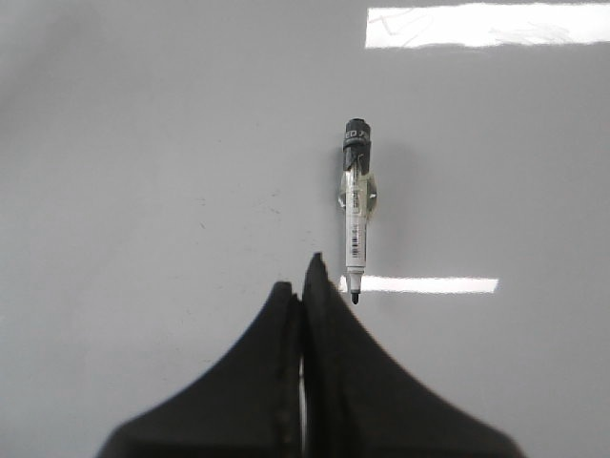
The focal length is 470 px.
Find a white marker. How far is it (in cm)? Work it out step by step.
Location: (358, 190)
Opposite edges: (357, 118), (357, 301)
Span in the image = 301 - 118 = 183 px
Real span ≈ 13.4 cm
Depth = focal length * real span / span in the image = 470 * 13.4 / 183 = 34.4 cm
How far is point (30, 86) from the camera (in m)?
0.387
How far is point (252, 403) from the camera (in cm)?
6.5
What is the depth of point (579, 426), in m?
0.329
